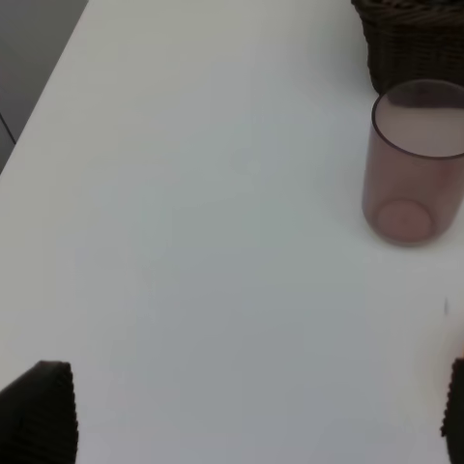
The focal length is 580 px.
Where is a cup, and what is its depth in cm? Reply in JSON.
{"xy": [431, 128], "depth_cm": 36.5}
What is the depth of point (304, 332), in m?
0.362
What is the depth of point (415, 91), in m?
0.346
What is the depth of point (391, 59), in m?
0.406
